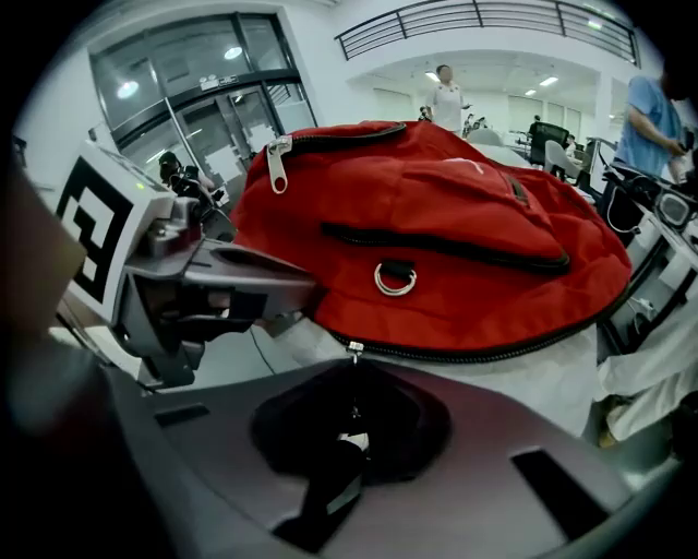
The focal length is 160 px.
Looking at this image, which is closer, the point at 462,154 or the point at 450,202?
the point at 450,202

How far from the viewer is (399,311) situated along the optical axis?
0.116 meters

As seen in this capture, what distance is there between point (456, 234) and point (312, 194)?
103 millimetres

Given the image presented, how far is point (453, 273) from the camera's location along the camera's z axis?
0.365ft

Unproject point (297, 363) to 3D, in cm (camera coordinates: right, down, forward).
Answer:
(-5.1, 7.3, 13.0)

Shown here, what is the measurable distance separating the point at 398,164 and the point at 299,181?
7.5cm

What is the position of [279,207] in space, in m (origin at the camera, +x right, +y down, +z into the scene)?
(-0.060, -0.056, 0.119)

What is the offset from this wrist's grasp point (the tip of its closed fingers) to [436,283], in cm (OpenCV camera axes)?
(6.7, -5.0, 0.8)

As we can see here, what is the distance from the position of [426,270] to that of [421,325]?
0.042 m

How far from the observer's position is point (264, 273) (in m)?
0.106

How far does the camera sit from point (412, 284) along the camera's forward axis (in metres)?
0.119

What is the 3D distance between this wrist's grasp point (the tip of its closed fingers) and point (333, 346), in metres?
0.021

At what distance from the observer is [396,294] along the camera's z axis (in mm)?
121

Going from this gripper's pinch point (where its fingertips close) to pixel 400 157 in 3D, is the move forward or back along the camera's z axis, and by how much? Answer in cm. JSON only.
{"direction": "forward", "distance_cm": 4.1}

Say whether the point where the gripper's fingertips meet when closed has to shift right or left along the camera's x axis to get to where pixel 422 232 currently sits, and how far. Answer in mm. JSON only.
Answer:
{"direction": "right", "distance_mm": 52}

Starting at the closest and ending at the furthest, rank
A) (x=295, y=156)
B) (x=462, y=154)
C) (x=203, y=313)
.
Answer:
(x=203, y=313)
(x=295, y=156)
(x=462, y=154)

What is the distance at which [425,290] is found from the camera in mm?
116

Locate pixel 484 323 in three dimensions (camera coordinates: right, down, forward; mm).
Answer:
(83, 29, 88)

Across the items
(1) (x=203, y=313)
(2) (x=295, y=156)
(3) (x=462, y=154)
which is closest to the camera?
(1) (x=203, y=313)

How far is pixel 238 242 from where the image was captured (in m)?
0.188

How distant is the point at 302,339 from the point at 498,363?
5.97 inches

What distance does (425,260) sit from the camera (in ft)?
0.390

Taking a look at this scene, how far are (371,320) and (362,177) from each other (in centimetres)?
10.3

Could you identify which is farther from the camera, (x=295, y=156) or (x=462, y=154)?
(x=462, y=154)

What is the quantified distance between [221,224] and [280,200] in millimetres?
1760

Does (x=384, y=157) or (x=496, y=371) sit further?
(x=384, y=157)

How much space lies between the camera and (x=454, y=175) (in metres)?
0.099
